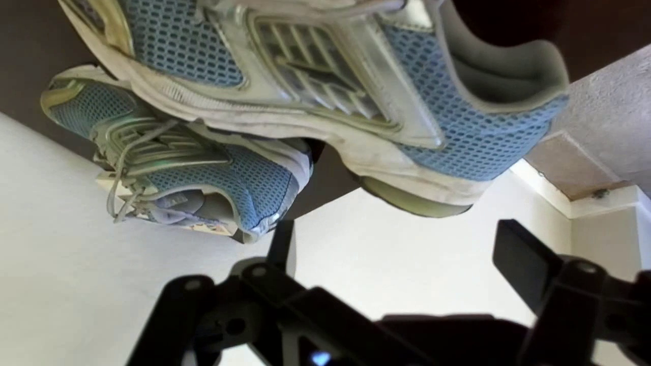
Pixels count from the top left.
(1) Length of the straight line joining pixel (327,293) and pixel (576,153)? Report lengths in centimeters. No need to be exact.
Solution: 145 cm.
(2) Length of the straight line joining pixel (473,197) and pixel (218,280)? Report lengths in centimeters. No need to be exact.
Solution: 57 cm.
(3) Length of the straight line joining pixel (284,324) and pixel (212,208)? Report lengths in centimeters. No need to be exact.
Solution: 25 cm.
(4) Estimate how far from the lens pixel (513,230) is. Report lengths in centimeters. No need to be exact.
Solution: 15 cm.
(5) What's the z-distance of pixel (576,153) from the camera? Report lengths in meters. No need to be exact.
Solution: 1.27 m.
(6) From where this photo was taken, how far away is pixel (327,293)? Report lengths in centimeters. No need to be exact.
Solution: 10 cm.
